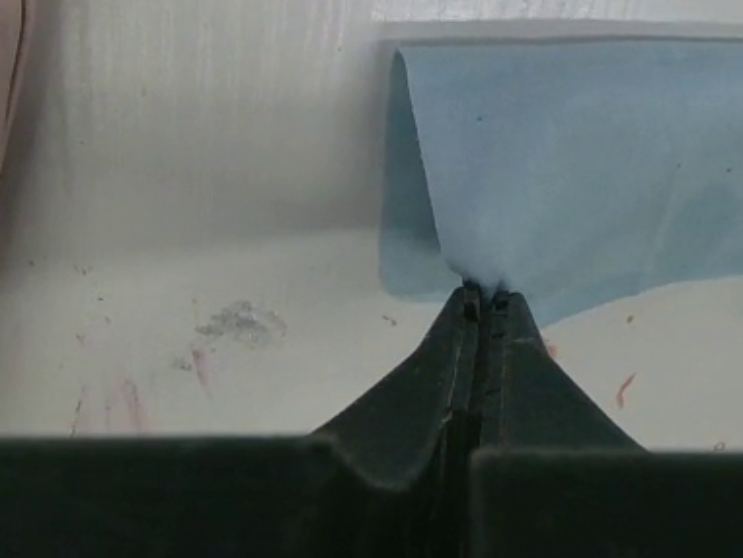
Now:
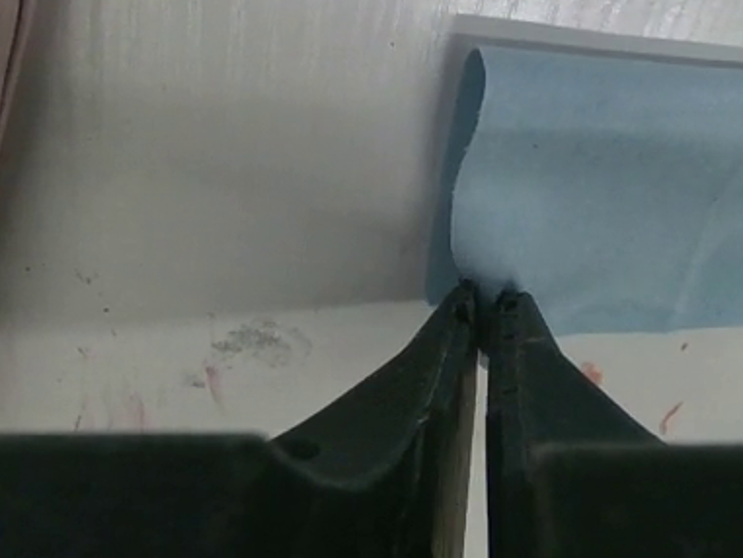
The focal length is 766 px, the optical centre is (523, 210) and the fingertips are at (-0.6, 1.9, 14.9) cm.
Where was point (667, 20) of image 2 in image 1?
[579, 17]
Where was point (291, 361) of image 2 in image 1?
[268, 343]
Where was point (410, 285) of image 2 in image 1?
[369, 268]
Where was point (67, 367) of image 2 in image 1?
[67, 354]
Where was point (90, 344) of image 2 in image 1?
[87, 331]
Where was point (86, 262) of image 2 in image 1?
[82, 253]
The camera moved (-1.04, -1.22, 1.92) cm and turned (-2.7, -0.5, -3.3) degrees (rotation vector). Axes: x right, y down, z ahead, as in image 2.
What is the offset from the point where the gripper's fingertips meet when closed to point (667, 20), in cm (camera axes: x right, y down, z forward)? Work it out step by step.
Same point in image 1: (579, 17)
Lens distortion: small
With the camera's turn undone = (579, 17) rotated by (2.7, 0.5, 3.3) degrees = (599, -18)
Disparity in x = 599 − 667 = -68 px
Pixels from centre = 599 − 523 = 76 px
Depth = (focal length × move right − pixels from centre × move ahead) / disparity = (766 × (-1.04) − 76 × 1.92) / (-68) = (-796.64 − 145.92) / (-68) = -942.56 / (-68) = 13.9 cm
Right of the camera = (x − centre x) × depth / focal length = (667 − 523) × 13.9 / 766 = 2.6 cm
Down from the camera = (y − centre y) × depth / focal length = (20 − 210) × 13.9 / 766 = -3.4 cm
From the fingertips = (right, down, depth) − fingertips = (2.6, -3.4, 13.9) − (-0.6, 1.9, 14.9) = (3.2, -5.3, -1.0) cm
If I closed now, would that point be between the fingertips? no
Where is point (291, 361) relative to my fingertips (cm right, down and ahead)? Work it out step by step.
Same point in image 1: (268, 343)
Lens distortion: small
With the camera's turn undone = (268, 343) rotated by (2.7, 0.5, 3.3) degrees = (271, 291)
Disparity in y = 291 − 361 = -70 px
Pixels from centre = 291 − 210 = 81 px
Depth = (focal length × move down − pixels from centre × move ahead) / disparity = (766 × (-1.22) − 81 × 1.92) / (-70) = (-934.52 − 155.52) / (-70) = -1090.04 / (-70) = 15.6 cm
Right of the camera = (x − centre x) × depth / focal length = (291 − 523) × 15.6 / 766 = -4.7 cm
Down from the camera = (y − centre y) × depth / focal length = (361 − 210) × 15.6 / 766 = 3.1 cm
From the fingertips = (right, down, depth) − fingertips = (-4.7, 3.1, 15.6) − (-0.6, 1.9, 14.9) = (-4.1, 1.2, 0.7) cm
If I closed now, would that point be between the fingertips? maybe
